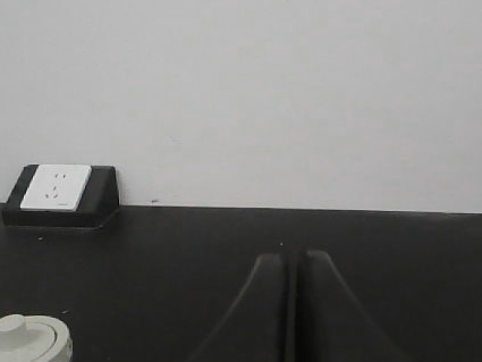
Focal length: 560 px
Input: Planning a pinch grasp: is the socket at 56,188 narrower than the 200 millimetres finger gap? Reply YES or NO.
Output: YES
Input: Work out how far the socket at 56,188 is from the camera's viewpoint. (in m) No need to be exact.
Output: 0.86
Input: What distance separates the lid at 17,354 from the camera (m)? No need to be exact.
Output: 0.42
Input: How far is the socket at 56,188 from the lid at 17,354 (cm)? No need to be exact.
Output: 48
